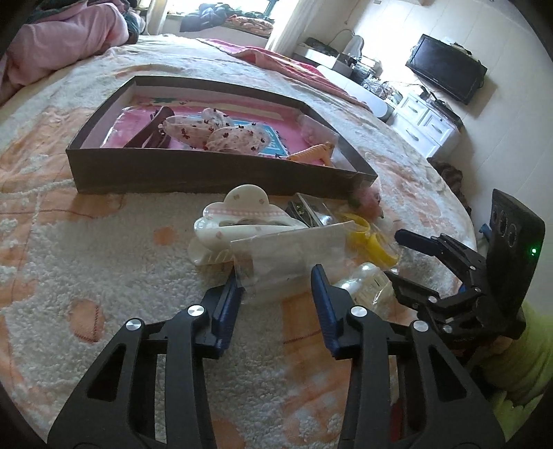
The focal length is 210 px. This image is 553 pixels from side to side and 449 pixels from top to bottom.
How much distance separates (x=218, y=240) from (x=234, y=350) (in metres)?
0.06

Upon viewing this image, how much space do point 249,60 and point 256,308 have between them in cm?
88.6

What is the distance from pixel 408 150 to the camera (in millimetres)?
736

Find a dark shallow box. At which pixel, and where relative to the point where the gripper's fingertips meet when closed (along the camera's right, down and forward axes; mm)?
[207,176], offset (-50, -67, 20)

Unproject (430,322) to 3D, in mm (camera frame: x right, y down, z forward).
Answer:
(102, 67, 101)

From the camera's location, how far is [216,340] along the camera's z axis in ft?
0.22

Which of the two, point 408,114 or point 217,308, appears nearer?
point 217,308

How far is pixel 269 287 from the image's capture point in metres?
0.11

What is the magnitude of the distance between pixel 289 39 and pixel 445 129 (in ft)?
7.38

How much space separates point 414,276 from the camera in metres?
0.20

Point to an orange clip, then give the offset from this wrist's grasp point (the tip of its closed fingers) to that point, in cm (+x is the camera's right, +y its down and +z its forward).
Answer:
[312,152], offset (4.5, -11.6, 11.3)

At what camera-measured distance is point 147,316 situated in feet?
0.28

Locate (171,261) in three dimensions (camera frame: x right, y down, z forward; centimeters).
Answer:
(-6.0, 2.4, 11.2)

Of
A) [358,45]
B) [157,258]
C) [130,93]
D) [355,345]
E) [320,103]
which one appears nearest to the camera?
[355,345]

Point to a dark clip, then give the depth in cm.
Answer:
(152, 133), 14.0 cm

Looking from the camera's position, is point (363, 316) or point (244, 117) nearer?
point (363, 316)

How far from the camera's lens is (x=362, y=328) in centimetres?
6.7

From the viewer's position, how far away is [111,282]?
87 millimetres

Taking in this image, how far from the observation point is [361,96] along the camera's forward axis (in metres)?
1.68

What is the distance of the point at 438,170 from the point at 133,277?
169.3 centimetres

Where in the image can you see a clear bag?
(371,241)

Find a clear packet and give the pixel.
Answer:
[293, 252]
